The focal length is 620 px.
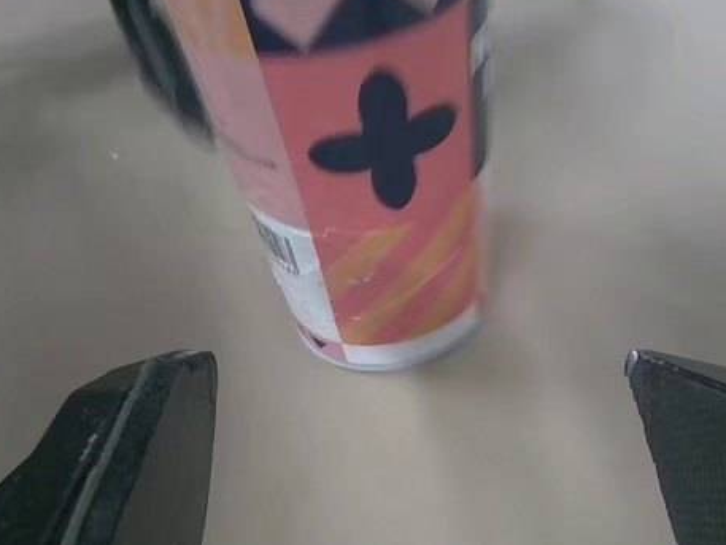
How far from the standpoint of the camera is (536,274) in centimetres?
17.7

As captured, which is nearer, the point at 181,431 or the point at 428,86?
the point at 181,431

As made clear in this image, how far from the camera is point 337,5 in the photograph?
0.098 metres

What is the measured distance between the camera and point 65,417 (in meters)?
0.067

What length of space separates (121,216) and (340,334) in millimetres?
114

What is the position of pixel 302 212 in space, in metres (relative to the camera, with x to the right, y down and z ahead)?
(-0.012, -0.012, 0.126)

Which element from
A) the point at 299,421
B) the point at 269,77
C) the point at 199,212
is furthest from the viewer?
the point at 199,212

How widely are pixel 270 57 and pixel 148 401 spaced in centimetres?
6.1

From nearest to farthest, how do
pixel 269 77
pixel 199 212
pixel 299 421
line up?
pixel 269 77, pixel 299 421, pixel 199 212

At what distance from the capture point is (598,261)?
17.6 centimetres

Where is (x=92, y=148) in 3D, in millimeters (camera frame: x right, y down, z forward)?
(-111, -51, 258)

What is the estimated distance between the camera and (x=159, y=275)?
201mm

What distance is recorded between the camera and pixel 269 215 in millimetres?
130

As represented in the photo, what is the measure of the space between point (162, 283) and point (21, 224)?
0.075 m

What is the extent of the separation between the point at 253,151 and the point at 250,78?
0.051ft

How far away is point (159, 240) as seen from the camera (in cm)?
21.2

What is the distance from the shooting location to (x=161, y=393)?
0.072 metres

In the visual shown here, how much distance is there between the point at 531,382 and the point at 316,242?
0.218 ft

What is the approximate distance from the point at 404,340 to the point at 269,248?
41mm

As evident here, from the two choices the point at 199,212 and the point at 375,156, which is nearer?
the point at 375,156

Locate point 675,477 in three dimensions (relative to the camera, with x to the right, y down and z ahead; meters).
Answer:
(0.045, 0.030, 0.087)

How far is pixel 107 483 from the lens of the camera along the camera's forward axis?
5.9 centimetres

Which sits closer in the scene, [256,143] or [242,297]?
[256,143]
